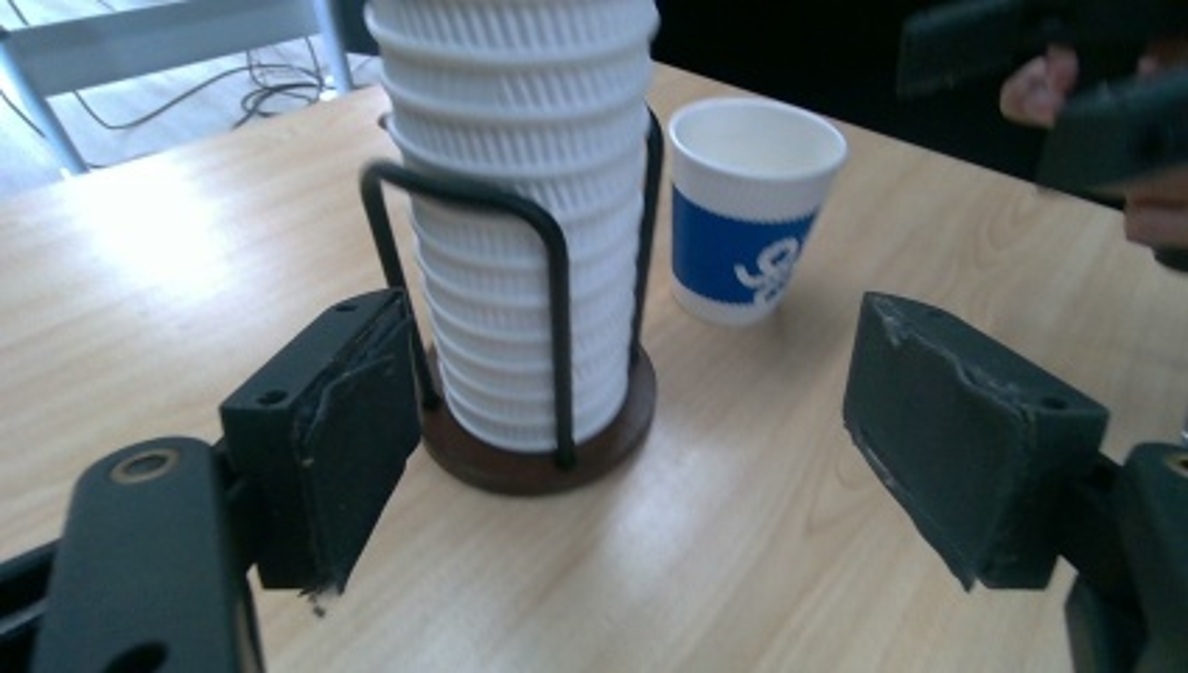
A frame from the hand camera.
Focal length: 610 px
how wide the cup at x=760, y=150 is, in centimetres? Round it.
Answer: Around 6 cm, I'd say.
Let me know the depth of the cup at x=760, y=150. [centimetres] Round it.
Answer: Maybe 31 cm.
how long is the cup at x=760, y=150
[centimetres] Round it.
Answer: About 11 cm.
